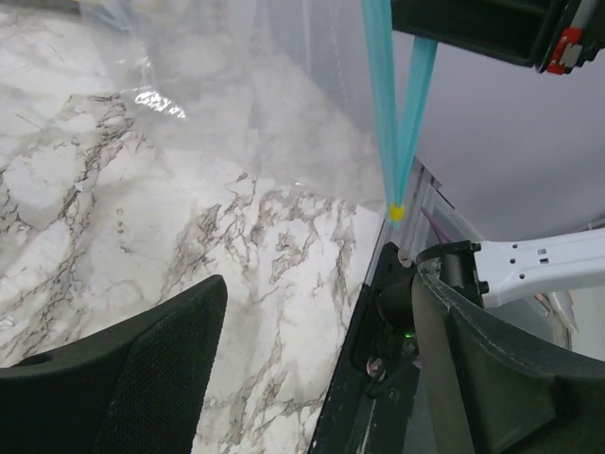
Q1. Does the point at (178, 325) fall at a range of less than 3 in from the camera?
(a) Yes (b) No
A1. (b)

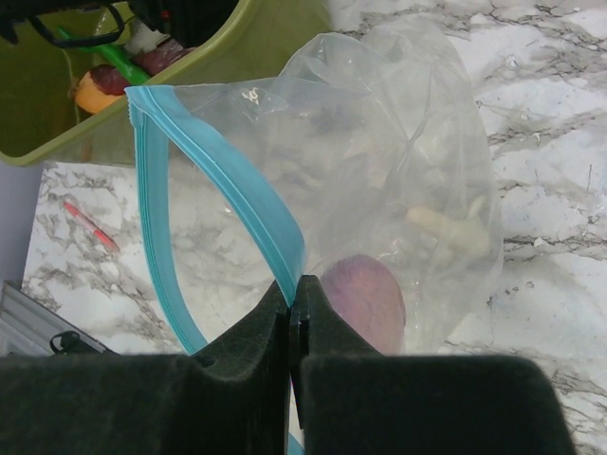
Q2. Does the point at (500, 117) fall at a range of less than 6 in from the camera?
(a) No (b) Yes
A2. (a)

